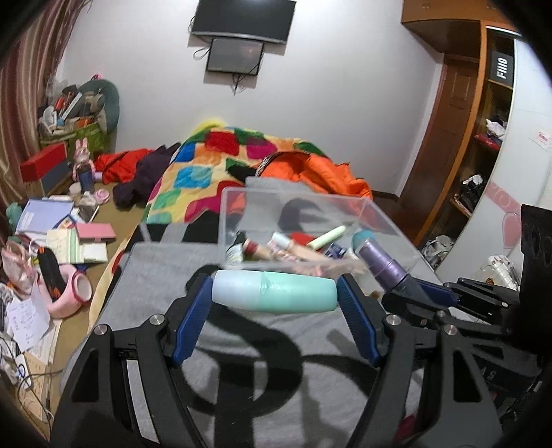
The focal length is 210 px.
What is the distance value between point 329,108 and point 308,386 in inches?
76.98

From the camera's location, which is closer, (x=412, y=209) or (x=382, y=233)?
(x=382, y=233)

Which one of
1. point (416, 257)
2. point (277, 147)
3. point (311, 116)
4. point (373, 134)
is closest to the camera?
point (416, 257)

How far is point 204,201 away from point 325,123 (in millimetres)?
1592

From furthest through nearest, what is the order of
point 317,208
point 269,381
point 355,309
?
point 317,208 → point 269,381 → point 355,309

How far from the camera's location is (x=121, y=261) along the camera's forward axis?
9.61 inches

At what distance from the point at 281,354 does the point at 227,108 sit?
1746 millimetres

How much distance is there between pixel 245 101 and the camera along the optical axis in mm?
1505

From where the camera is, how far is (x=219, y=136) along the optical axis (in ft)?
2.74

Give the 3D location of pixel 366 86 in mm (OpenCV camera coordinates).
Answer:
(844, -1269, 1544)

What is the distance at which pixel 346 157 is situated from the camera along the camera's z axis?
2.01 metres

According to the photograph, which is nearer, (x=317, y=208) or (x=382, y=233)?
(x=382, y=233)

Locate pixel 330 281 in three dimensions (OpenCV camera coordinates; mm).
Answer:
(32, 35, 117)

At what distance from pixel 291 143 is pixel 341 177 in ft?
1.54

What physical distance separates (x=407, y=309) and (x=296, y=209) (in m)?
0.25

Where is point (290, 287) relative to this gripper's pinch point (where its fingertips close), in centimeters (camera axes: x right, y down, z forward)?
(0.8, 0.0, -1.9)

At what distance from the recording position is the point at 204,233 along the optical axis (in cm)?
32.9

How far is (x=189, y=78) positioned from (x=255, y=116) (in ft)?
2.14

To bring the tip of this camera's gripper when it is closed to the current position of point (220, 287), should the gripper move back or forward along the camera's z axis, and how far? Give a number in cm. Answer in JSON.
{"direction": "back", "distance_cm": 2.1}

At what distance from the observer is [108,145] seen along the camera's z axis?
1.31 meters

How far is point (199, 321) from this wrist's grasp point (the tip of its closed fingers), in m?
0.06

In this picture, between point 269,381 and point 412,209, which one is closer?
point 269,381

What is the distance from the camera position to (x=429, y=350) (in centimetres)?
5.5

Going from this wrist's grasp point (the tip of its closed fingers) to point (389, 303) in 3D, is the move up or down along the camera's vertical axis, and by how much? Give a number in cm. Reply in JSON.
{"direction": "down", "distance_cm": 2.6}

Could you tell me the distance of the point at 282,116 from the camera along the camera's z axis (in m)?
1.65

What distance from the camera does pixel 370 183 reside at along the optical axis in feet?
7.42

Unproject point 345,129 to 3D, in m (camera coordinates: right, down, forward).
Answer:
(0.655, -0.886, 1.805)
